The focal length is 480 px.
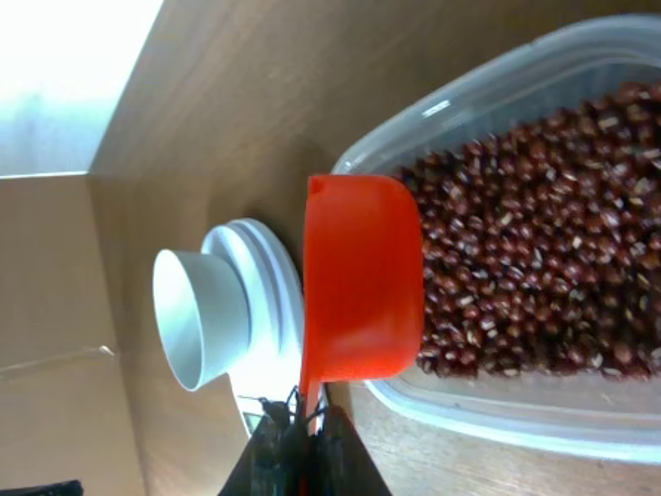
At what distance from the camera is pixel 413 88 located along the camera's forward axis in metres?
0.271

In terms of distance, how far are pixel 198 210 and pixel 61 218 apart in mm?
694

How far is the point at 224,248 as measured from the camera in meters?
0.411

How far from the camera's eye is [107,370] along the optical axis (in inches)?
42.97

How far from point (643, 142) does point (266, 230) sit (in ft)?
0.970

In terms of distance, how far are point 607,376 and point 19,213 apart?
117.7 cm

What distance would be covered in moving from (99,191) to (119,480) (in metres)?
0.653

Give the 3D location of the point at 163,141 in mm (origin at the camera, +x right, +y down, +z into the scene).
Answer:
(-225, -143, 638)

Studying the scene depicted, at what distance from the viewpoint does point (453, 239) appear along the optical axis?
19.4 cm

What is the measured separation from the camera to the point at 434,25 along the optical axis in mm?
254

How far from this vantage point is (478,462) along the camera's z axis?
0.268 m

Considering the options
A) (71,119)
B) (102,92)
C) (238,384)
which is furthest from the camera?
(71,119)

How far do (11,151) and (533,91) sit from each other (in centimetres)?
102.4

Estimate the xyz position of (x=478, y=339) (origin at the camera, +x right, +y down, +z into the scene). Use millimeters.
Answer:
(58, 36, 189)

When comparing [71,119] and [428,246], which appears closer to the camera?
[428,246]

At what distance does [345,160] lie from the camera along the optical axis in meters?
0.208

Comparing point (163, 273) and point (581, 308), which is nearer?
point (581, 308)

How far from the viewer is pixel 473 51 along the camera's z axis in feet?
0.777

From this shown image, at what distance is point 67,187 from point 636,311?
119.1 cm

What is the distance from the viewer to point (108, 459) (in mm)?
1062

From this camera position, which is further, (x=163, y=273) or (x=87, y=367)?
(x=87, y=367)

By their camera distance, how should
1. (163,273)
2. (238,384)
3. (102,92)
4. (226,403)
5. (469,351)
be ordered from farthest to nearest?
(102,92) > (226,403) > (238,384) > (163,273) > (469,351)

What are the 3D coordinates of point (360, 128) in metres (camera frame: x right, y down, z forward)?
(0.019, -0.077, 0.312)
